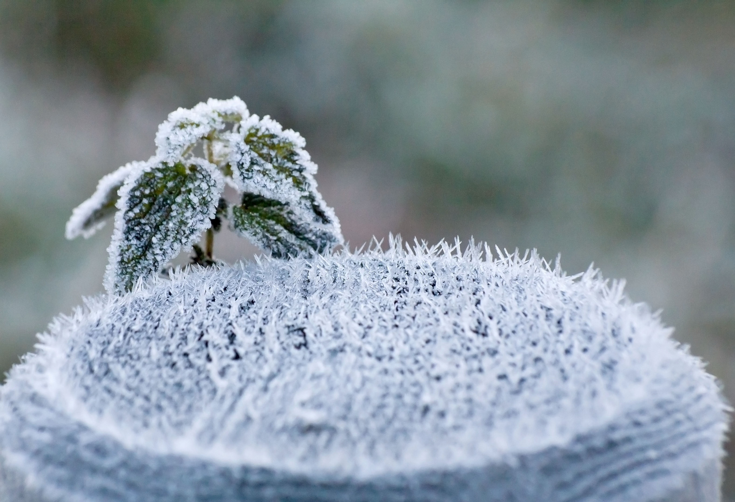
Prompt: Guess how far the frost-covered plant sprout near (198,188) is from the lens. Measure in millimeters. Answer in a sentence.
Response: The estimated depth of the frost-covered plant sprout near (198,188) from the camera is 136 millimeters.

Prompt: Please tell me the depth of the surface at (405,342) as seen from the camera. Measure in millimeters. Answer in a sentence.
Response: The surface at (405,342) appears at a camera distance of 112 millimeters.

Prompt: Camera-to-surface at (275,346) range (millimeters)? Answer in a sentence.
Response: Judging by eye, the surface at (275,346) is 113 millimeters from the camera.

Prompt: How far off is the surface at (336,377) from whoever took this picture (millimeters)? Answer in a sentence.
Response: The surface at (336,377) appears at a camera distance of 108 millimeters.

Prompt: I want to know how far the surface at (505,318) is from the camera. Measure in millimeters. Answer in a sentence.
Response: The distance between the lens and the surface at (505,318) is 115 millimeters.

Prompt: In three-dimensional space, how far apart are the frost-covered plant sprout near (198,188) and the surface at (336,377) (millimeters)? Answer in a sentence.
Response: Measured in 3D, the distance from the frost-covered plant sprout near (198,188) to the surface at (336,377) is 42 millimeters.

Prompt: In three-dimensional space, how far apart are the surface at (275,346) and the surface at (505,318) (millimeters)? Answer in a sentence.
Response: The distance from the surface at (275,346) to the surface at (505,318) is 27 millimeters.

